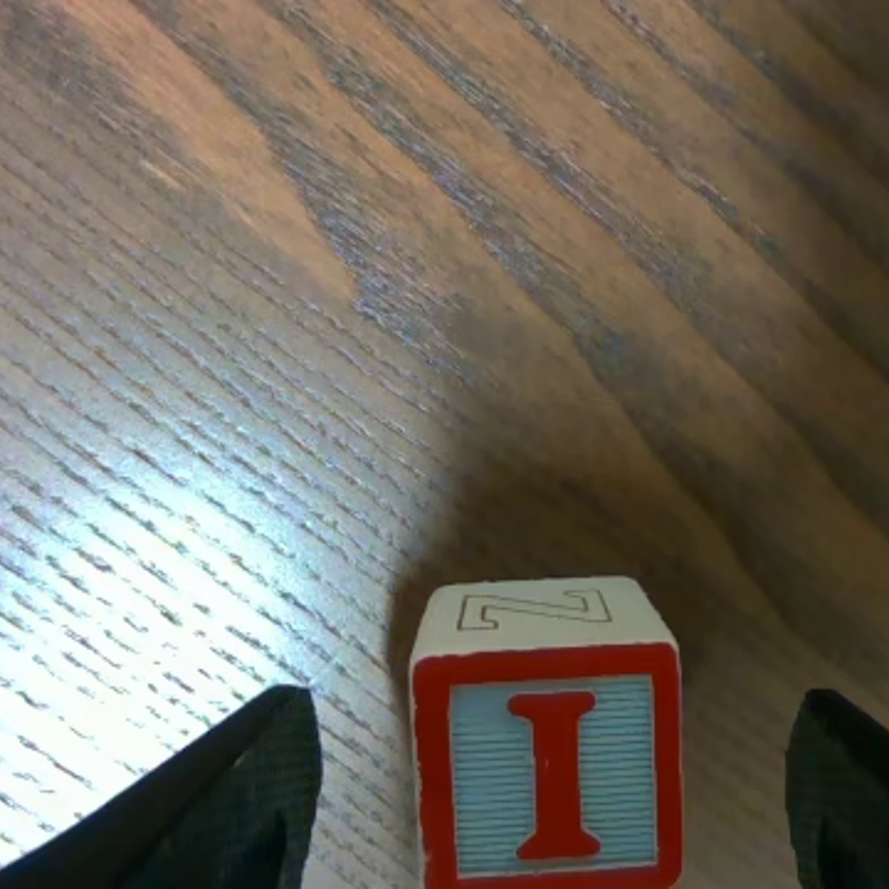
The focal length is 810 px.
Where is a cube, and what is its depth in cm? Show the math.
Position in the image: (544, 663)
Edges: (414, 736), (680, 732)
Size in pixels = sqrt((680 - 414)^2 + (736 - 732)^2) = 266 px
Actual size ≈ 2.9 cm
Distance = focal length * actual size / size in pixels = 810 * 2.9 / 266 = 8.8 cm
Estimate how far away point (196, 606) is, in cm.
11.5
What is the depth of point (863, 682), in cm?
12.2
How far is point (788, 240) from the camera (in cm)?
11.6
